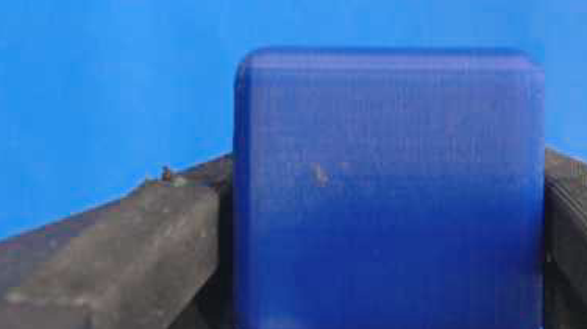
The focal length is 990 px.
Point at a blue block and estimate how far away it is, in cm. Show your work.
Pixel: (389, 184)
Edge pixels: (234, 196), (542, 201)
Size in the image = sqrt((542 - 234)^2 + (201 - 196)^2) = 308 px
Real size: about 4.2 cm
Distance from the camera = focal length * real size / size in the image = 990 * 4.2 / 308 = 13.5 cm
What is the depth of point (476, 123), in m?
0.14
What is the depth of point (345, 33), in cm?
37.3
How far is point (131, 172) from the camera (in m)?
0.37
